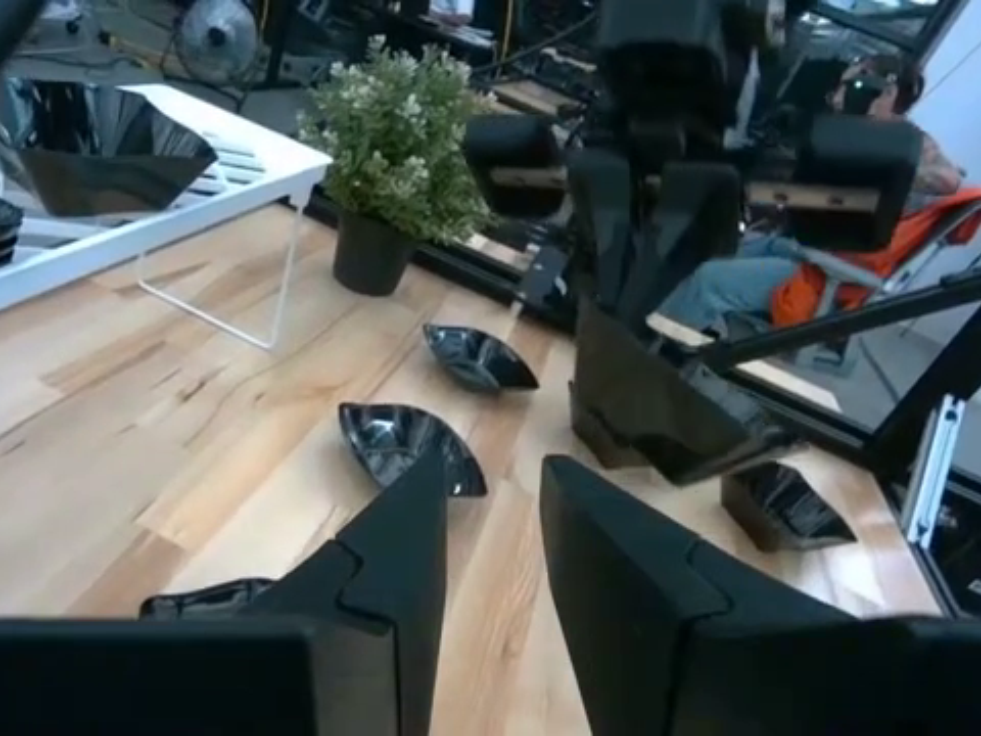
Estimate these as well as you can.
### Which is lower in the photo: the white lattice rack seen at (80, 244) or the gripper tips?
The gripper tips.

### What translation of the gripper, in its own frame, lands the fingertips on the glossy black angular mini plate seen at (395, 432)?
Left by 1.6 inches / down by 5.2 inches / forward by 12.1 inches.

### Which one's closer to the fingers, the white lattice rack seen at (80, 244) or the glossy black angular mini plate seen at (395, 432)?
The white lattice rack.

